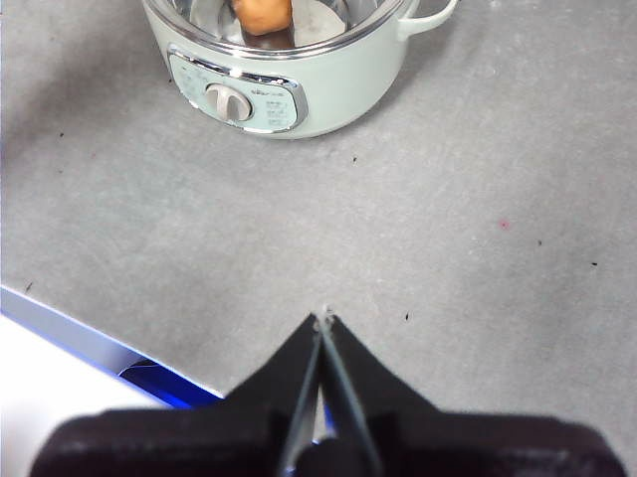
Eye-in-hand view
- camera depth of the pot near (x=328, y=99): 384 mm
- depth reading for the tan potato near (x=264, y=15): 403 mm
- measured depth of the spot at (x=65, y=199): 441 mm
